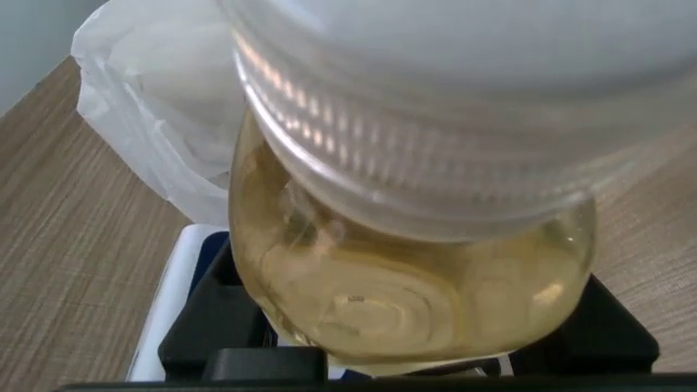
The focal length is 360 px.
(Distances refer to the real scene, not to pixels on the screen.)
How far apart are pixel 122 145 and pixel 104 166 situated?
0.019 meters

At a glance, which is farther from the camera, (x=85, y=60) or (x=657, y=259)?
(x=657, y=259)

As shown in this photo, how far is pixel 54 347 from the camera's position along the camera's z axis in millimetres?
167

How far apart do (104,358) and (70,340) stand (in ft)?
0.060

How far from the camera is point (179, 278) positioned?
158 millimetres

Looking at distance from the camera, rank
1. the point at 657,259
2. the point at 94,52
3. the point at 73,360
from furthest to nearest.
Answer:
the point at 657,259 → the point at 94,52 → the point at 73,360

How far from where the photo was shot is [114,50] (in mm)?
211

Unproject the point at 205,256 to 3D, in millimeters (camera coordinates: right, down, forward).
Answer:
(-69, 29, 170)

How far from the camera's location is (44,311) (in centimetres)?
17.3

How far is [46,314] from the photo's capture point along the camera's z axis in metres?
0.173

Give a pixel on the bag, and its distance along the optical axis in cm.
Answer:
(163,120), 21.7 cm

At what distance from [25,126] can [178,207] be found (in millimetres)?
107

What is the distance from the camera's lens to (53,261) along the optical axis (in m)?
0.189

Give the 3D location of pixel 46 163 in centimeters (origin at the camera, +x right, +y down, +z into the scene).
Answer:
(-18.7, -2.0, 21.8)

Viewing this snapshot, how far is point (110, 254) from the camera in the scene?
204mm

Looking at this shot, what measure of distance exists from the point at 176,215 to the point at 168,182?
0.023 metres

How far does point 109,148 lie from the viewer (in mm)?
246

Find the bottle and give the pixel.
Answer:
[414, 250]
